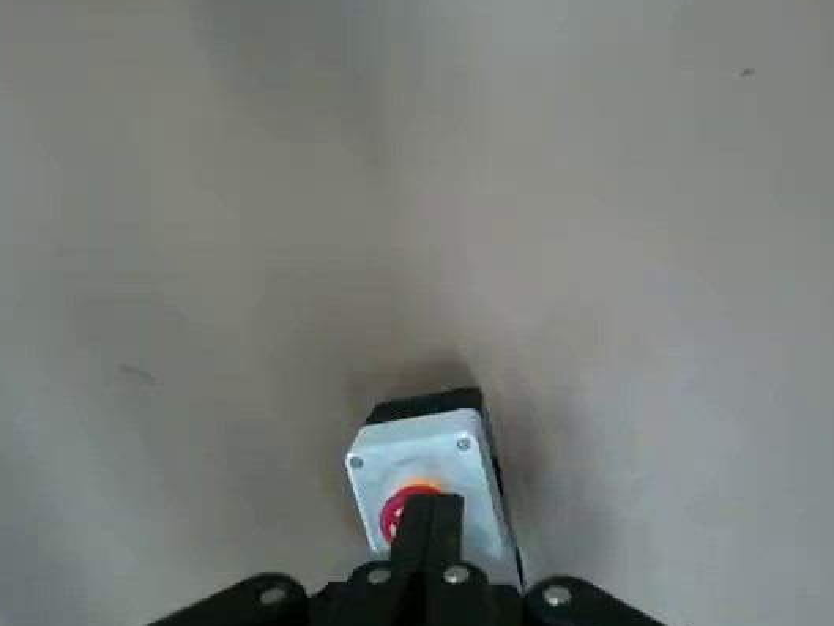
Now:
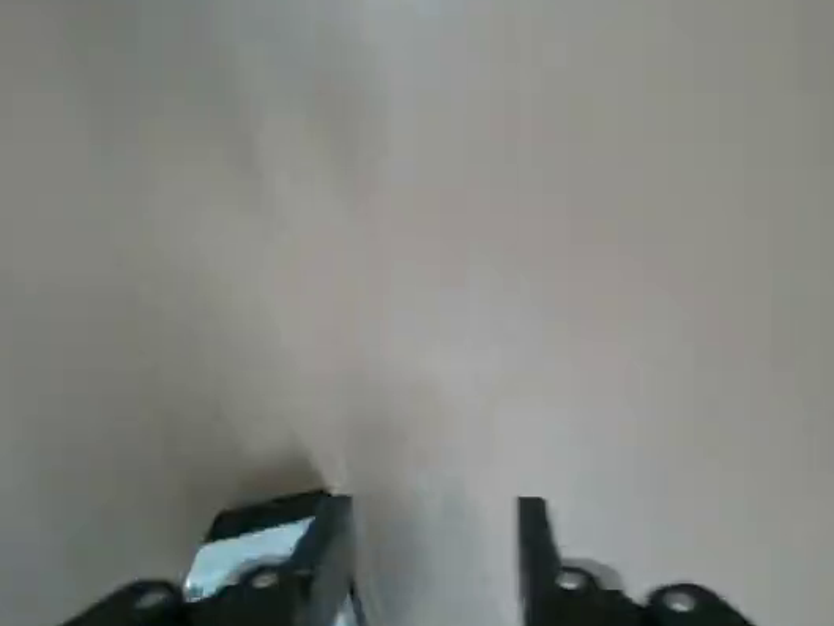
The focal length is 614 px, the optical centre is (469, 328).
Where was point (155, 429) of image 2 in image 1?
[324, 318]
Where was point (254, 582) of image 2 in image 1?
on the gripper
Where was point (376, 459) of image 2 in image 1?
[528, 361]
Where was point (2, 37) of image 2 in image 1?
out of view
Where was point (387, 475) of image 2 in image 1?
[538, 378]
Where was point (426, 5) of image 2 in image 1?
out of view
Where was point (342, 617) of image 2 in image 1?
[492, 503]
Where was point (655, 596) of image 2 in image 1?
on the gripper
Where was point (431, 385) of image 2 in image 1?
[587, 287]
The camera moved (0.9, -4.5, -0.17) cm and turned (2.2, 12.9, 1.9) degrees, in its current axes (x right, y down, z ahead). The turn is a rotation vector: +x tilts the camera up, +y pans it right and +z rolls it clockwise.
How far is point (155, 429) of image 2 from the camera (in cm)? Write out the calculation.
Same point in image 1: (324, 318)
Lens distortion: small
Without the rotation = (324, 318) rotated by (-2.2, -12.9, -1.9) degrees = (167, 349)
Parallax in y = 349 − 429 = -80 px
Pixels from centre = 349 − 328 = 21 px
Depth = (focal length × move down − pixels from centre × move ahead) ÷ parallax = (614 × (-4.5) − 21 × (-0.17)) ÷ (-80) = (-2763 − (-3.57)) ÷ (-80) = -2759.43 ÷ (-80) = 34.5 cm
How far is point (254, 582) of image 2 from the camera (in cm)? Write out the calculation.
Same point in image 1: it moves with the camera, so can't triangulate
Depth by eye ≈ 10.7 cm
